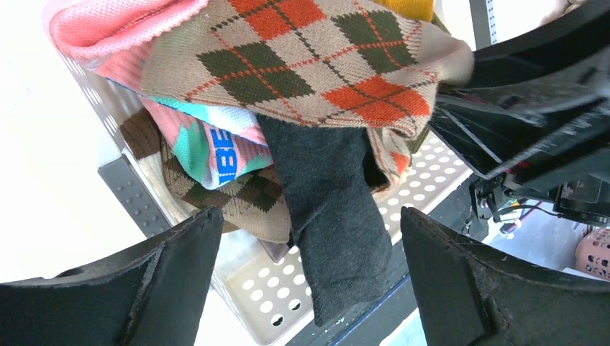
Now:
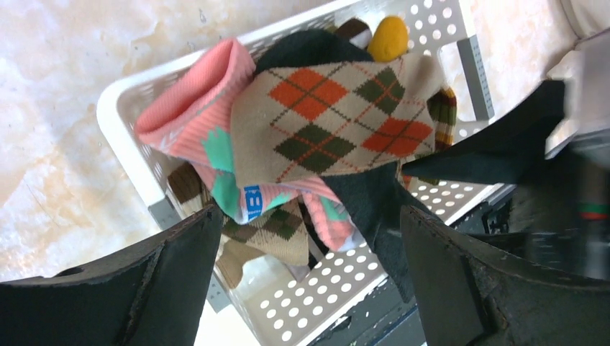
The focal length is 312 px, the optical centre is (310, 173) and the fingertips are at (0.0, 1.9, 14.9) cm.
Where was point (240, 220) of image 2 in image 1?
[209, 185]
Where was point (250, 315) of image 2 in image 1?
[233, 298]
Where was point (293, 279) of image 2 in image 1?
[271, 259]
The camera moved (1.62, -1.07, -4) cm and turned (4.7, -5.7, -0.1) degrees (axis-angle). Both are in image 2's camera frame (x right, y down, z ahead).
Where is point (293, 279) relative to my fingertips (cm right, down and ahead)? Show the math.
Same point in image 1: (271, 259)
Lens distortion: small
With the camera's turn undone = (271, 259) rotated by (-4.7, 5.7, 0.1) degrees = (301, 286)
Parallax in x = 301 − 293 = 8 px, too small to triangulate
Depth ≈ 29.1 cm
Right of the camera = (x − centre x) × depth ÷ focal length = (293 − 310) × 29.1 ÷ 312 = -1.6 cm
Down from the camera = (y − centre y) × depth ÷ focal length = (279 − 173) × 29.1 ÷ 312 = 9.9 cm
Offset = (right, down, depth) − fingertips = (-1.6, 9.9, 29.1) − (0.0, 1.9, 14.9) = (-1.6, 8.0, 14.2) cm
Between the fingers? no
